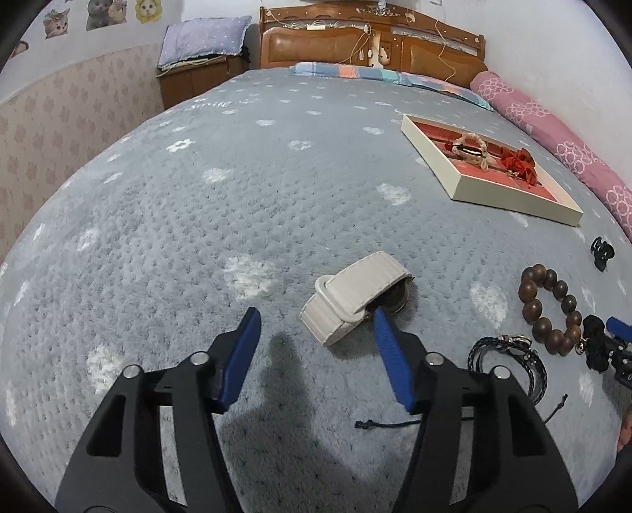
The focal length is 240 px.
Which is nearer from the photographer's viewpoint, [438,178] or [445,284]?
[445,284]

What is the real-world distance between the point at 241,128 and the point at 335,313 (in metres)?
0.40

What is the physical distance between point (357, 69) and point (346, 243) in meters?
1.39

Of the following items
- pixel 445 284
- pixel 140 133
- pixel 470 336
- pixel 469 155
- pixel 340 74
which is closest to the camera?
pixel 470 336

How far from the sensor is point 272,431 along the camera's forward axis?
9.6 centimetres

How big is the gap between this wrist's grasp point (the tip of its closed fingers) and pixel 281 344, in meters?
0.03

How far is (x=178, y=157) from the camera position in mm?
300

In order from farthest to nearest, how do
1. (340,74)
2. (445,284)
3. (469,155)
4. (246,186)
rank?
(340,74), (469,155), (246,186), (445,284)

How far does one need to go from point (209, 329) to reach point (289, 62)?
1823 millimetres

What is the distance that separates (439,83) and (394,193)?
150.4 centimetres

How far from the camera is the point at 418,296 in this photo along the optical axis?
0.523 feet

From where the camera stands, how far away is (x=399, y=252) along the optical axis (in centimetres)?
18.8

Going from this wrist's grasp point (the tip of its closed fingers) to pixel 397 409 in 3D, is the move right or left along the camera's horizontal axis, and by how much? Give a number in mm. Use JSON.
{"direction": "right", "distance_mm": 45}

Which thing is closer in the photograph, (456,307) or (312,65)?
(456,307)

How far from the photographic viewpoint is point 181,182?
247mm

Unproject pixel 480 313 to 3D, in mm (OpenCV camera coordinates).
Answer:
(123, 47, 148)

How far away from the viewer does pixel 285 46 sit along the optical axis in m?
1.27

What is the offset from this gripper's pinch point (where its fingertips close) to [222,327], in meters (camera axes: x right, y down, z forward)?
(-0.056, 0.011, 0.004)

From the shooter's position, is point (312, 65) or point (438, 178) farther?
point (312, 65)

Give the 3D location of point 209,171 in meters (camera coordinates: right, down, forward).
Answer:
(-0.130, -0.098, 0.267)

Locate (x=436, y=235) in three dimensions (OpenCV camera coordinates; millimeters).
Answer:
(110, -14, 205)

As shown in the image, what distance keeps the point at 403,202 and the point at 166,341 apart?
0.24 metres

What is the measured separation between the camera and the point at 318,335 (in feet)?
0.38

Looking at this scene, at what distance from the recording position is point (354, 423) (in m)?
0.10

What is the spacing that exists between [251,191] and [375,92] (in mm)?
812

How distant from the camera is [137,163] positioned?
302 mm

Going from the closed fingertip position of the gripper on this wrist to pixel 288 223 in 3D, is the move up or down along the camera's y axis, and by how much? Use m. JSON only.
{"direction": "up", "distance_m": 0.058}
